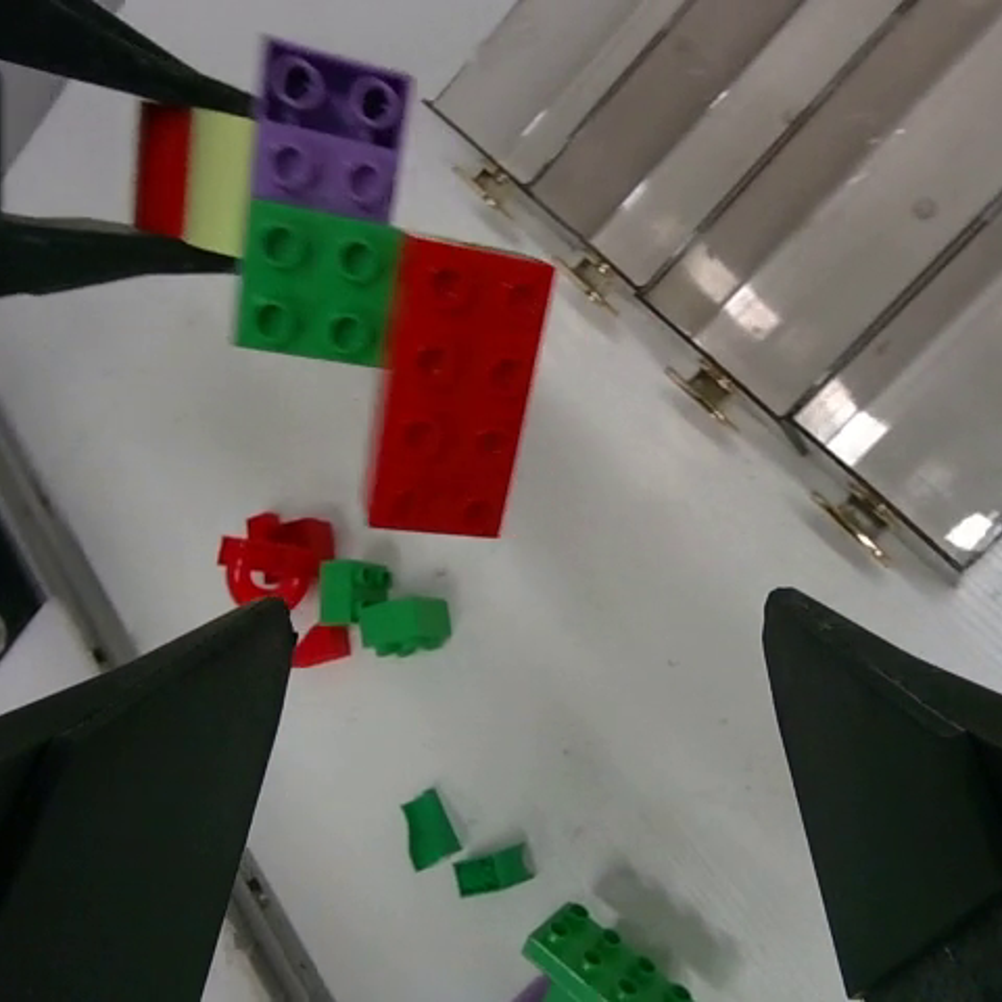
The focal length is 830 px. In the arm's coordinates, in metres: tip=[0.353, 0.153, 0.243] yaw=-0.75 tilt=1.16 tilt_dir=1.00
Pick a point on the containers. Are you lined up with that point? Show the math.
Containers: at (886, 272)
Spot straight below the gripper: (747, 673)
Gap right in the picture ≈ 0.072 m
Gap up in the picture ≈ 0.164 m
Picture right, in the arm's axes = (cos(yaw), sin(yaw)) = (cos(-0.75), sin(-0.75)) = (0.732, -0.682)
Picture up, in the arm's axes = (-sin(yaw), cos(yaw)) = (0.682, 0.732)
Move = gap right × picture right + gap up × picture up = 0.072 × (0.732, -0.682) + 0.164 × (0.682, 0.732) = (0.165, 0.071) m
New position = tip + move = (0.353, 0.153) + (0.165, 0.071) = (0.518, 0.224) m
Length of the move = √(0.165² + 0.071²) = 0.180 m
Lined up (within 0.02 m)? 0.180 ≥ 0.02, so no
